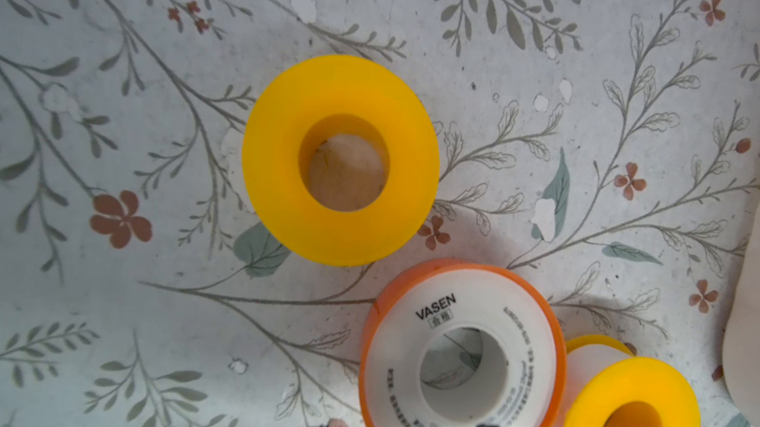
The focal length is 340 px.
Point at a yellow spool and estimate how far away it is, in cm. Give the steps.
Position in the image: (335, 95)
Edge pixels: (242, 160), (439, 160)
Apparent span = 439 - 242 = 197 px
True span ≈ 5.7 cm
Distance from the camera = focal length × true span / apparent span = 340 × 5.7 / 197 = 9.8 cm
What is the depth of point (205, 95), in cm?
11.5
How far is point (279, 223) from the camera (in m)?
0.10
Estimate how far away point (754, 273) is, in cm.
14.4
